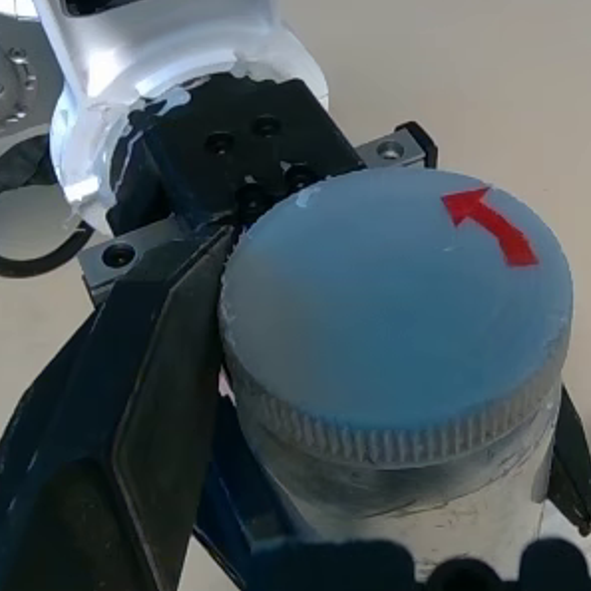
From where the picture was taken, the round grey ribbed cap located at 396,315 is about 11.0 cm away.
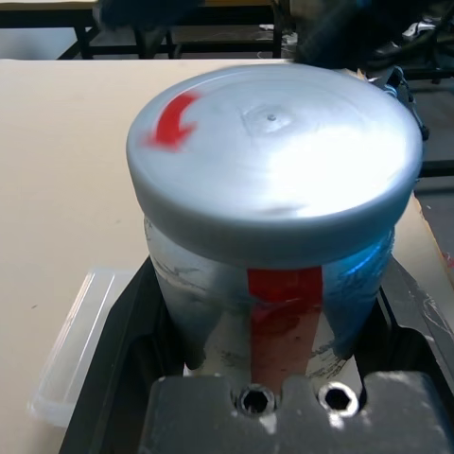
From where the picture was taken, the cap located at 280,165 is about 6.1 cm away.
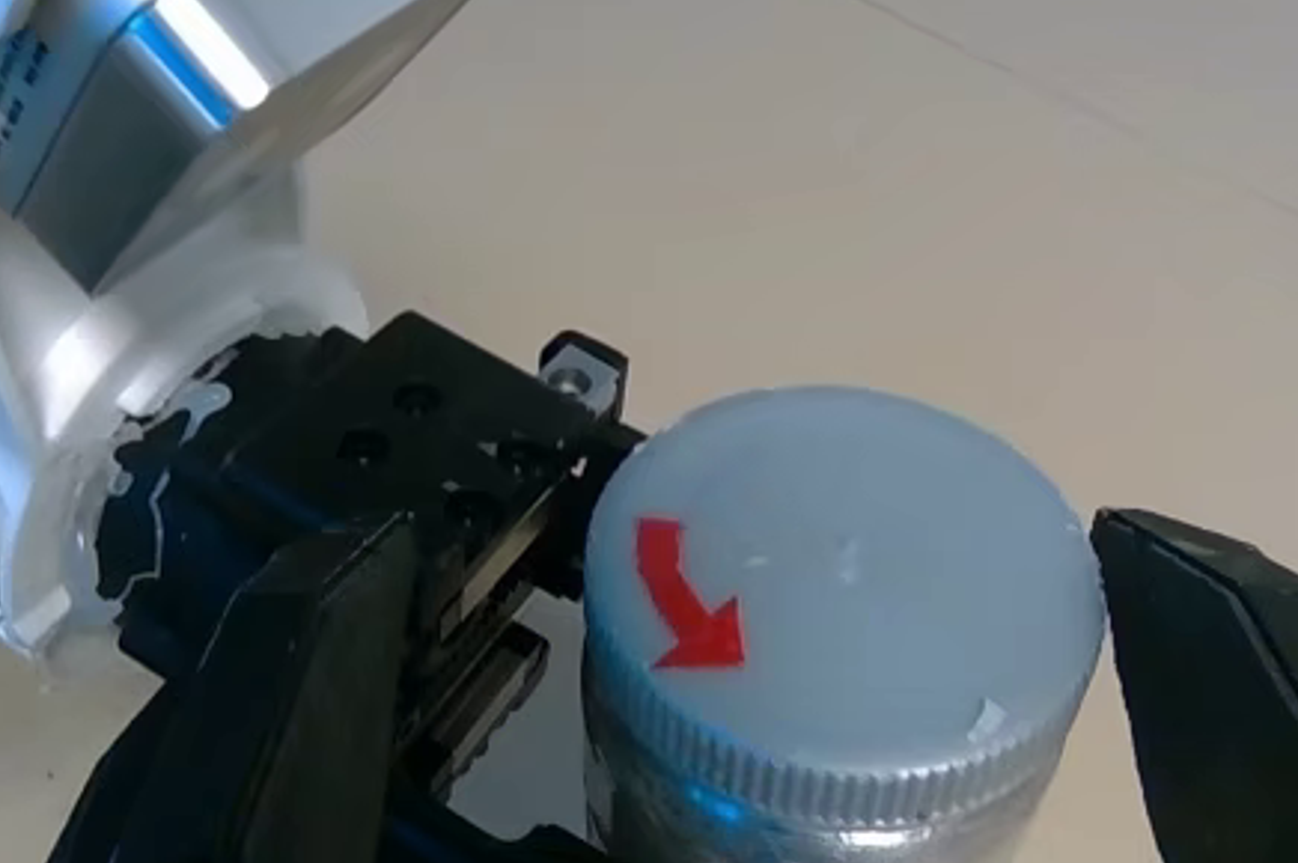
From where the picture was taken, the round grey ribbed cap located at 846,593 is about 11.2 cm away.
